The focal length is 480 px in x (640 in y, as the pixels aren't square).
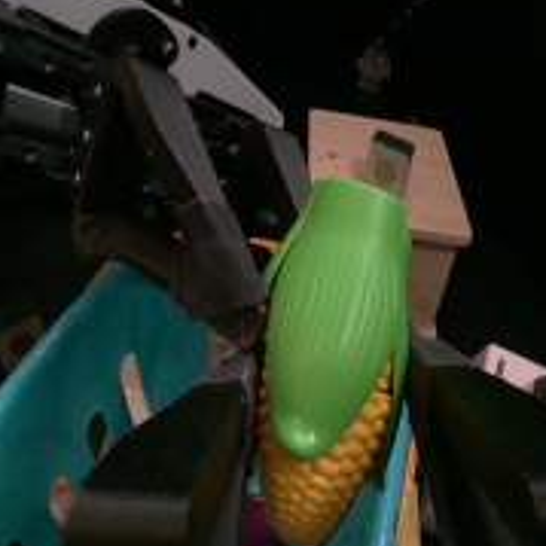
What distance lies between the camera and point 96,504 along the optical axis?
0.248 feet

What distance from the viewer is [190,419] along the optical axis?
0.10 meters

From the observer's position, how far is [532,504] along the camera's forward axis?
69 mm

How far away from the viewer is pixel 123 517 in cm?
7.3

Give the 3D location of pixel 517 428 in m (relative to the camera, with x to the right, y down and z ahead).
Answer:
(0.045, 0.021, 0.085)

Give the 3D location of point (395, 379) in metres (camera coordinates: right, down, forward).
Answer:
(0.031, 0.020, 0.119)

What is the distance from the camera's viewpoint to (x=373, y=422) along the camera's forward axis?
11.7 cm

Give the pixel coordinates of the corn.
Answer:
(334, 343)

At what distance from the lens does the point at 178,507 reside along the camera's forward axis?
74 millimetres

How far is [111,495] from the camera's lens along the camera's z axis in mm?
77

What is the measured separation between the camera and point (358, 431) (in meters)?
0.12
